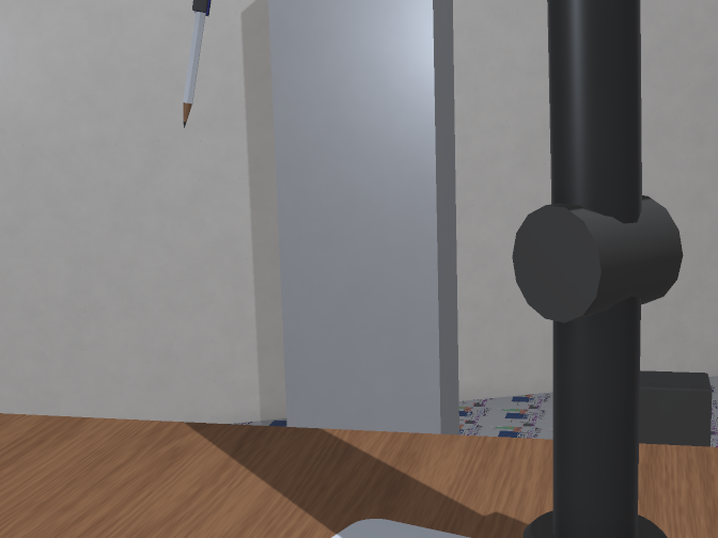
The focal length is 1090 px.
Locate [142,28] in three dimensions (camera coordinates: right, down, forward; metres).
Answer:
(-0.542, -0.604, 2.750)

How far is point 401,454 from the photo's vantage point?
0.82m

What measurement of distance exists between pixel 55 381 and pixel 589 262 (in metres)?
2.51

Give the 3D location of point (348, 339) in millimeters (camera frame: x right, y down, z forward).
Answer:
(-21, 148, 2278)

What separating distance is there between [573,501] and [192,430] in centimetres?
41.1

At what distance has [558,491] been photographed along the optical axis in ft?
1.89

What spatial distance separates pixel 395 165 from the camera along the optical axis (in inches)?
86.13

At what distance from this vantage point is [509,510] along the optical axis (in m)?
0.71

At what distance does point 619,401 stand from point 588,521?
0.07 meters

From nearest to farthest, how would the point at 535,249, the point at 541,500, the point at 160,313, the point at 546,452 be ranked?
the point at 535,249
the point at 541,500
the point at 546,452
the point at 160,313

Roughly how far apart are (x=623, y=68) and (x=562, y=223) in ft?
0.26

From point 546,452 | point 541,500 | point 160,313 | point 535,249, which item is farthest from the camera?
point 160,313

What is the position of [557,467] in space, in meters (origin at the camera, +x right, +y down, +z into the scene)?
(0.105, 0.105, 0.575)

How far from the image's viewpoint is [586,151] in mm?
532

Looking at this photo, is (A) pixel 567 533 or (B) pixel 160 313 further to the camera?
(B) pixel 160 313

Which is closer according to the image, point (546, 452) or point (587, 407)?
point (587, 407)

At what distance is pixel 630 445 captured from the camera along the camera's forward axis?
56.0cm

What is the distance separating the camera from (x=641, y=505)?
27.90 inches

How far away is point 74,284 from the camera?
9.249 ft

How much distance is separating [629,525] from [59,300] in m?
2.43

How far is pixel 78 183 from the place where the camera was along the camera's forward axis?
278.0 centimetres

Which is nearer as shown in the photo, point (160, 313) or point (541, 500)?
point (541, 500)
